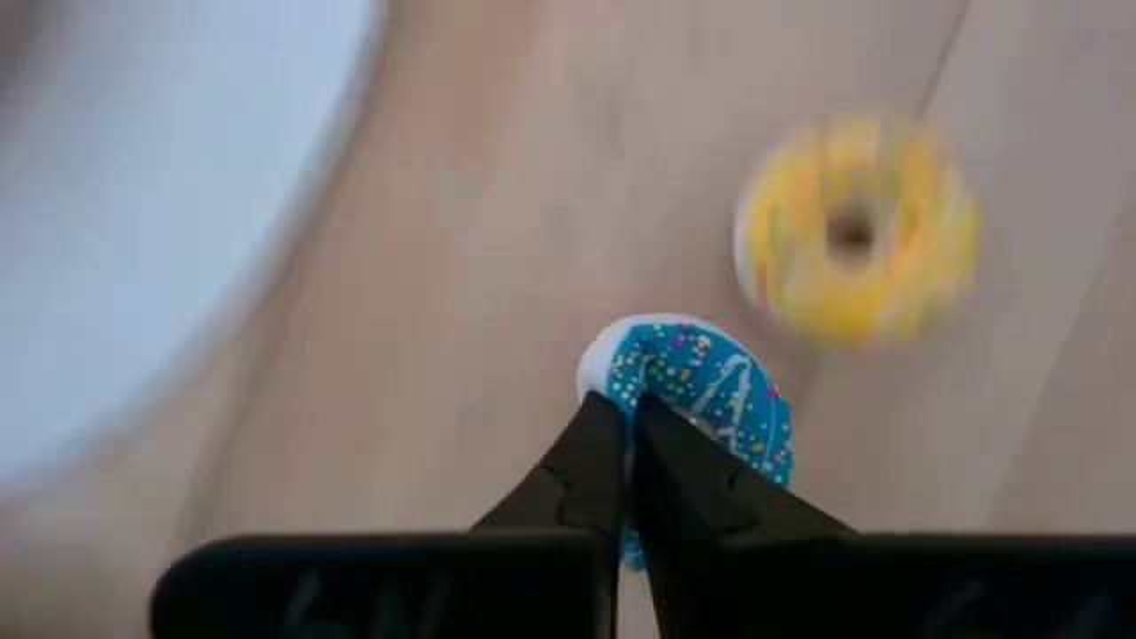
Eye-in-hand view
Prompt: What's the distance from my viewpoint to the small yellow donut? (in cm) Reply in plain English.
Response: The small yellow donut lies at roughly 12 centimetres from the camera.

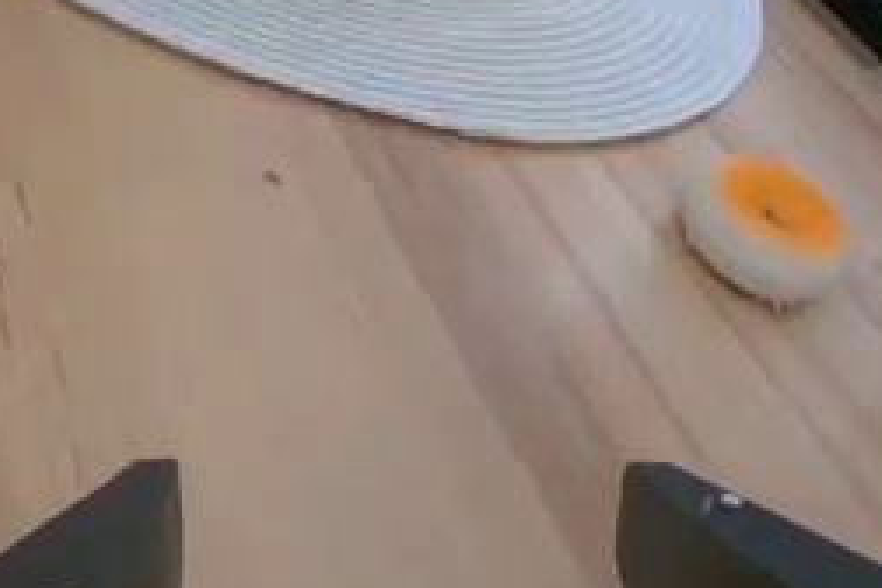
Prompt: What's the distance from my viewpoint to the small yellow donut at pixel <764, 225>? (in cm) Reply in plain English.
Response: The small yellow donut at pixel <764, 225> lies at roughly 31 centimetres from the camera.

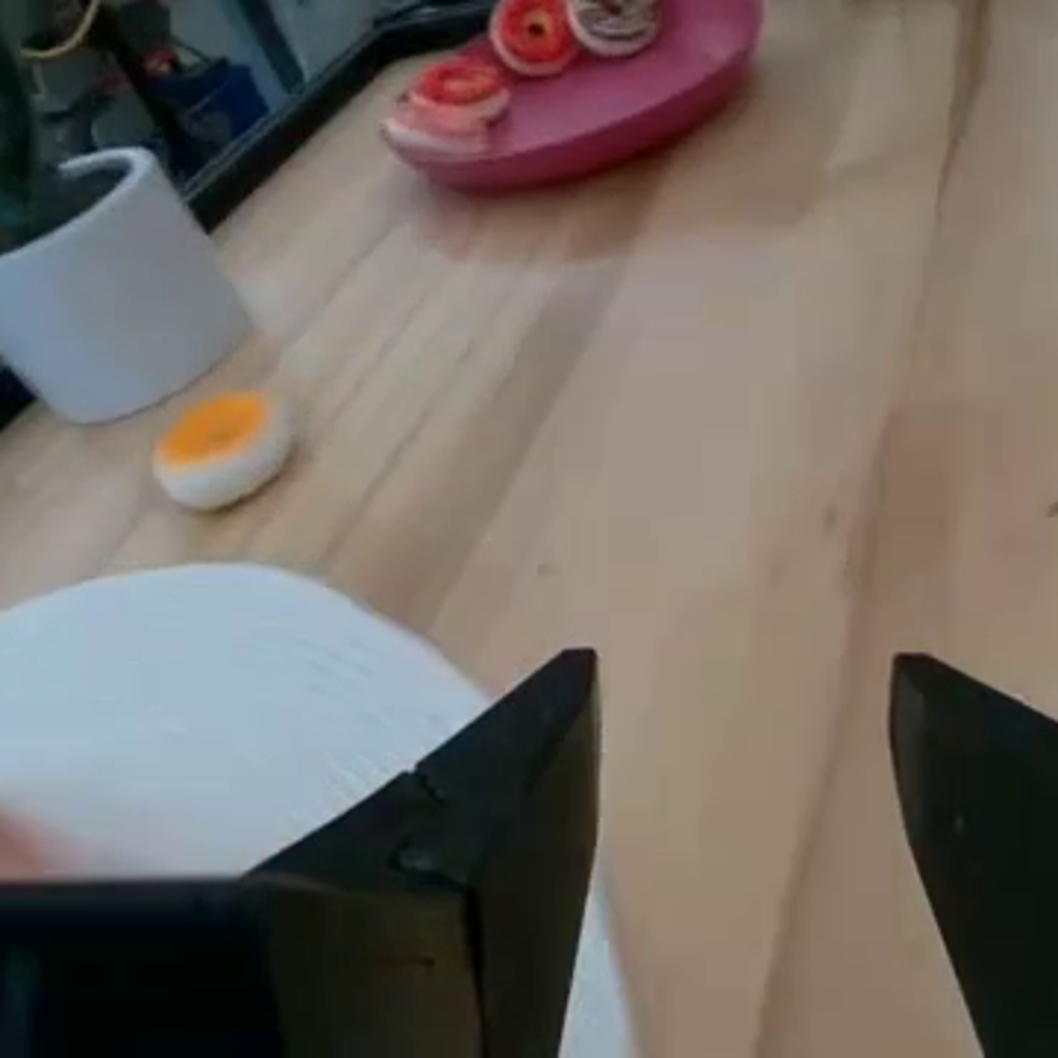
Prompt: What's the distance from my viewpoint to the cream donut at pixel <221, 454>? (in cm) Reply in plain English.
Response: The cream donut at pixel <221, 454> lies at roughly 32 centimetres from the camera.

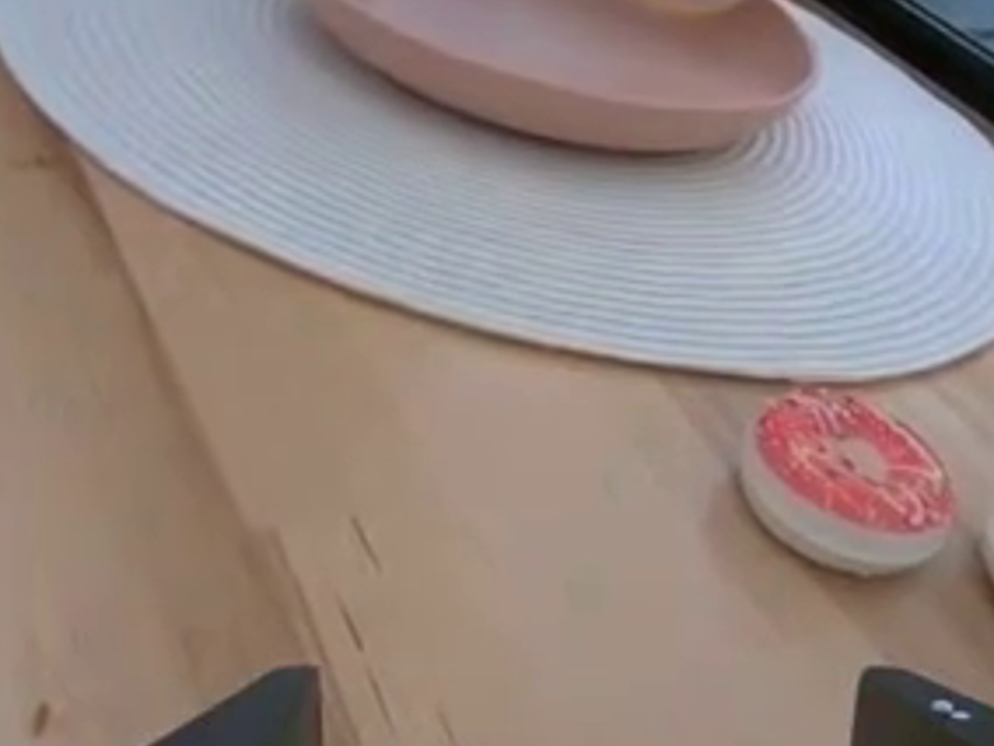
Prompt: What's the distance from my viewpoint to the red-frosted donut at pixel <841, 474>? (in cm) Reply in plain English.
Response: The red-frosted donut at pixel <841, 474> lies at roughly 24 centimetres from the camera.

